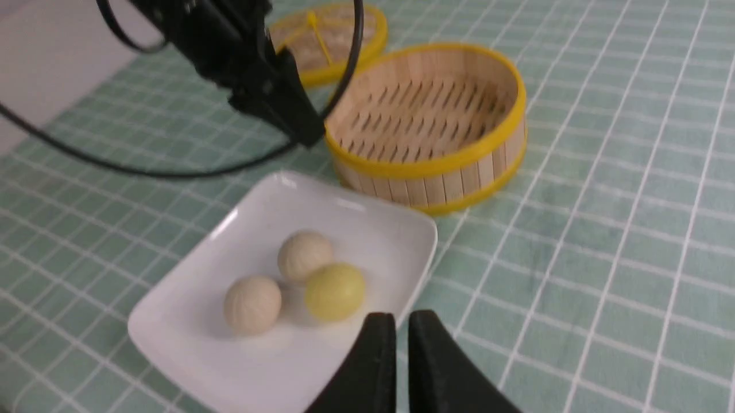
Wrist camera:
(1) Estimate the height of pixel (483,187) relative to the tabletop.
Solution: 1.6 centimetres.
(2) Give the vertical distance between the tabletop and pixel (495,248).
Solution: 0.0 centimetres.
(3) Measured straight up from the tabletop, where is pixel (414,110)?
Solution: 2.7 centimetres.
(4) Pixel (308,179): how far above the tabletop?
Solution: 1.6 centimetres.
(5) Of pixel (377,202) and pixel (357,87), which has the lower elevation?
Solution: Pixel (377,202).
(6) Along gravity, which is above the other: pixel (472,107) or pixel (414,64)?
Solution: Pixel (414,64).
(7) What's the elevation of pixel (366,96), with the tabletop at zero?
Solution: 3.9 centimetres.
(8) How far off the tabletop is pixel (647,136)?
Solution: 0.0 centimetres.
